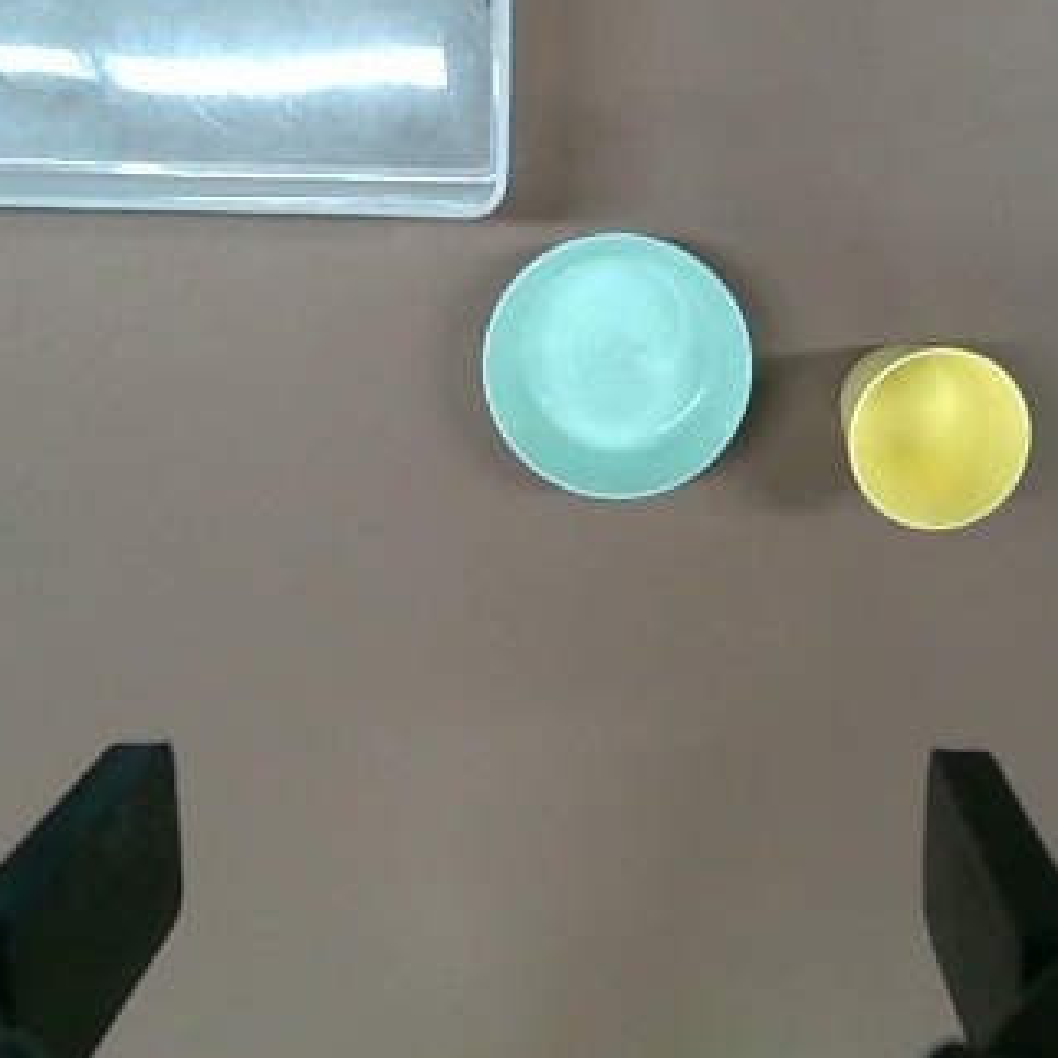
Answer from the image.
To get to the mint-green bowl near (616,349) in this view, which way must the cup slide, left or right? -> left
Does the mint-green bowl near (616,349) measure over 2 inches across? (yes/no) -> yes
